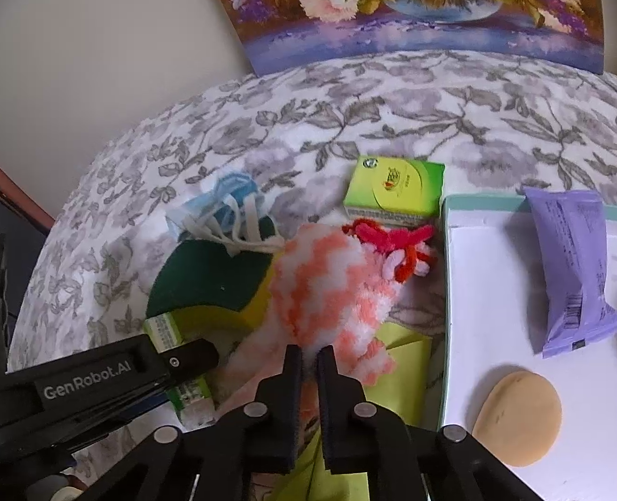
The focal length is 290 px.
The photo places the yellow-green cloth at (324, 487) at a depth of 10.7 cm.
The distance from the camera to the beige round puff at (518, 416) is 9.5 cm.
distance from the pack at (166, 329) to the yellow-green cloth at (324, 487) is roughly 12.7 cm
Point (389, 92) appears at a camera distance of 28.1 cm.
The distance between the lens and the fluffy orange-and-white cloth at (329, 293) is 12.2 cm.
Along the camera's viewing axis, point (141, 93) is 49.9 cm out.
The distance between the lens and the white tray at (480, 303) is 14.7 cm.
